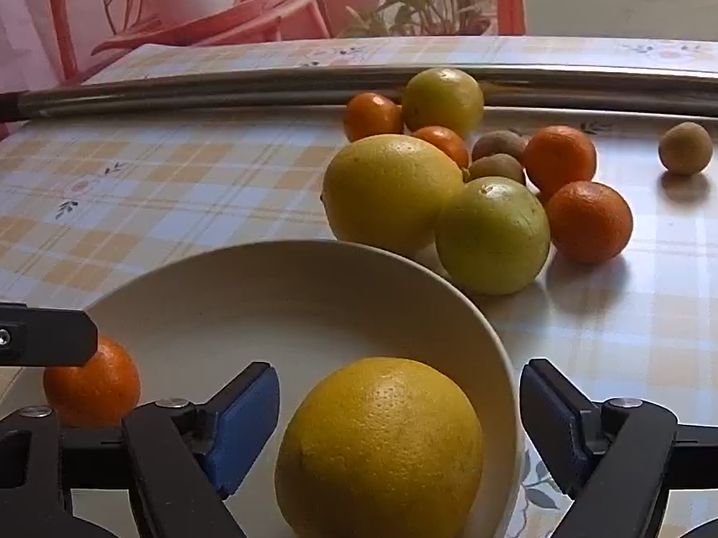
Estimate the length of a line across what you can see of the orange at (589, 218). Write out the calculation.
Physical size ≈ 3.5 cm
Opposite edges: (582, 181), (599, 263)
Size in pixels = √((599 - 582)² + (263 - 181)²) = 84 px
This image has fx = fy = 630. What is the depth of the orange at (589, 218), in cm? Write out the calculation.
Depth = focal length × physical size / size in pixels = 630 × 3.5 / 84 = 26.2 cm
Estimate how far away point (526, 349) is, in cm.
23.2
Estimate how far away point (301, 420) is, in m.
0.14
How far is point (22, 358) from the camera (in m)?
0.15
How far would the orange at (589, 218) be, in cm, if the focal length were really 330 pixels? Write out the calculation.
Depth = focal length × physical size / size in pixels = 330 × 3.5 / 84 = 13.8 cm
